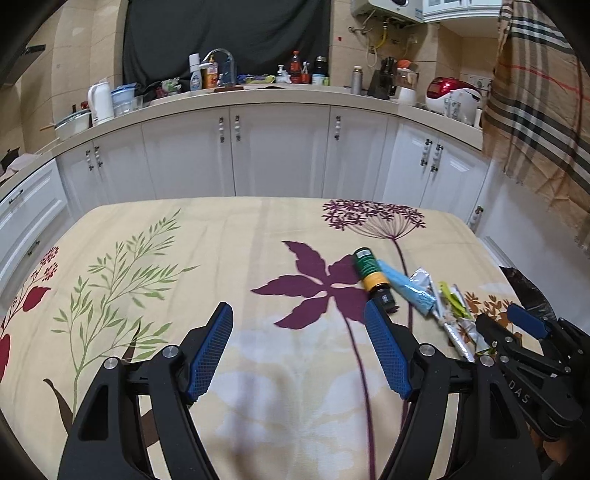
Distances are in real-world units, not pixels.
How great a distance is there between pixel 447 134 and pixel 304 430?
0.91 m

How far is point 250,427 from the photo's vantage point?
0.377 feet

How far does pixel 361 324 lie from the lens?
183 millimetres

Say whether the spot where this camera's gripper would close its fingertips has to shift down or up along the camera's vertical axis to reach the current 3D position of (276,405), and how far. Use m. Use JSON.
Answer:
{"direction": "down", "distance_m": 0.075}

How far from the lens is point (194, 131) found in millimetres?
829

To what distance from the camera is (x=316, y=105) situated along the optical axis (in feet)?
2.76

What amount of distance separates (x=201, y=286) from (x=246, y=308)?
5.5 cm

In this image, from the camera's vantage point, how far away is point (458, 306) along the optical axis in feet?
0.58

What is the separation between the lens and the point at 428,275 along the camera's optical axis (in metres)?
0.20

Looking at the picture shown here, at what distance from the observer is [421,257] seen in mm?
256

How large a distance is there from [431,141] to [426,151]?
5.1 centimetres

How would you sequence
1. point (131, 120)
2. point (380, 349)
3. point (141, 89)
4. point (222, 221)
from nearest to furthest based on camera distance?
point (380, 349) < point (222, 221) < point (131, 120) < point (141, 89)

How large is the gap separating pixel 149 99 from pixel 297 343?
5.469ft

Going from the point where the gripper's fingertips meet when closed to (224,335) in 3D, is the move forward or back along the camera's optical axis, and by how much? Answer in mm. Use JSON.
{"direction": "back", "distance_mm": 32}

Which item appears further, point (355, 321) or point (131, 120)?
point (131, 120)

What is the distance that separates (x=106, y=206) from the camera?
0.34 metres

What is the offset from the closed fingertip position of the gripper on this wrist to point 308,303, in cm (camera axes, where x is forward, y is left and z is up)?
(7.0, -0.9, -1.6)

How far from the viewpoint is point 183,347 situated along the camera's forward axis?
75 mm

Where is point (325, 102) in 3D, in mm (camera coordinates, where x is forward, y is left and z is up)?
(820, -116, 619)

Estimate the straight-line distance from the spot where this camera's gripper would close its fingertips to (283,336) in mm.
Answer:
59

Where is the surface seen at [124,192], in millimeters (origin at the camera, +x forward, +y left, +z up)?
(920, 932, 296)

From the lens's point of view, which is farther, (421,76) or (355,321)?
(421,76)

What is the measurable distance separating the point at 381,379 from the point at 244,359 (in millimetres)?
107

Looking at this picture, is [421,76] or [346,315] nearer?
[346,315]

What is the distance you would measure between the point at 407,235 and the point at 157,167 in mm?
1096

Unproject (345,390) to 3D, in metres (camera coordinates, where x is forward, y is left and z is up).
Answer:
(0.140, -0.035, -0.104)

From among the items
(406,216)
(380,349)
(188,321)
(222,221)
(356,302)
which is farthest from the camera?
(406,216)
